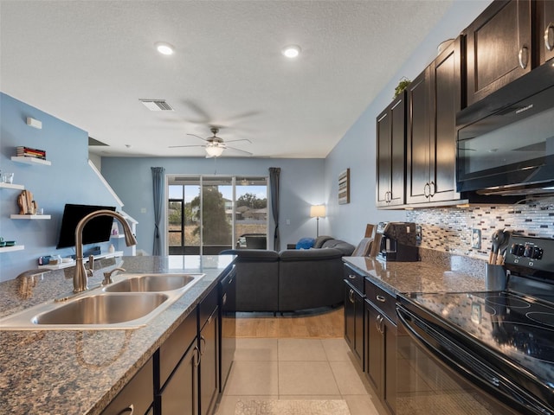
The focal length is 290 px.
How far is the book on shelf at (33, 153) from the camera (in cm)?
363.9
